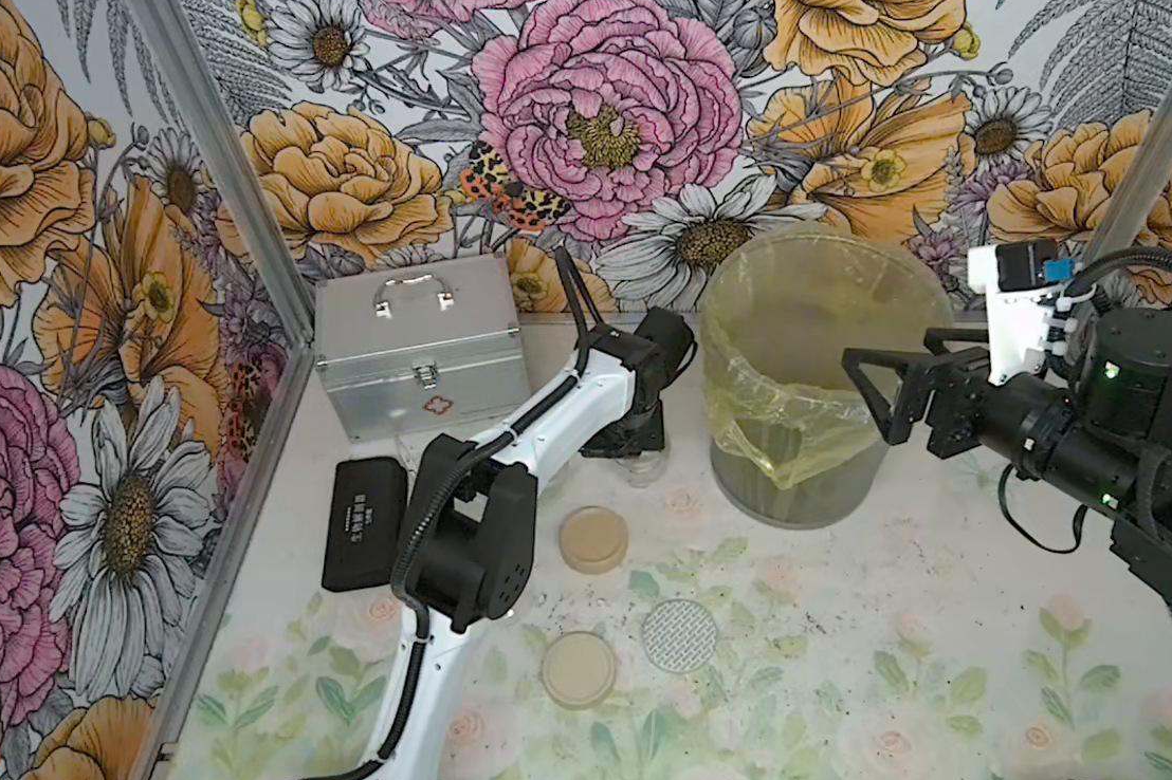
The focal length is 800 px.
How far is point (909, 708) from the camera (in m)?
0.87
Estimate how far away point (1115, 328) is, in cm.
44.6
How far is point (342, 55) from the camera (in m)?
0.95
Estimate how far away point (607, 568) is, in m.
0.97
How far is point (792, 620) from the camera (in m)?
0.93
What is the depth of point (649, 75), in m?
0.97
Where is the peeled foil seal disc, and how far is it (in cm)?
(679, 634), 90.4 cm
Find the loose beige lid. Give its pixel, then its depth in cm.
(592, 540), 98.7 cm
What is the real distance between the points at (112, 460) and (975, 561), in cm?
97.2
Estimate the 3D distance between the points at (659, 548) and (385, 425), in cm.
40.4
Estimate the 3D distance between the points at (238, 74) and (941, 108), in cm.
86.8
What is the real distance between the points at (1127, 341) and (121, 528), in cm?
94.1
